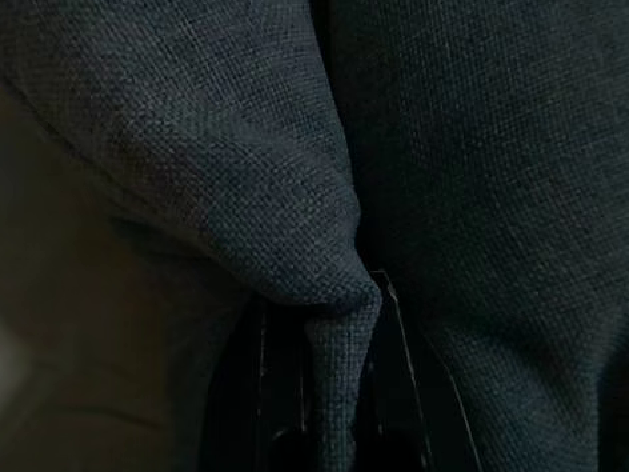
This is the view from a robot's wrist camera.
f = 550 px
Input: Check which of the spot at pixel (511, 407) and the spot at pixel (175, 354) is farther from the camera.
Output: the spot at pixel (175, 354)
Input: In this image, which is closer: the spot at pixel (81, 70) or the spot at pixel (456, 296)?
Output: the spot at pixel (81, 70)
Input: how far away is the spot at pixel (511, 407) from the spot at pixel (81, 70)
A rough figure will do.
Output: 3 inches
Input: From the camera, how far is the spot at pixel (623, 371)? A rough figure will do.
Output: 4 inches
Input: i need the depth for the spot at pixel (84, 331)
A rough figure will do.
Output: 6 inches
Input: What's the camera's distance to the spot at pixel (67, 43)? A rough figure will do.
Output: 3 inches
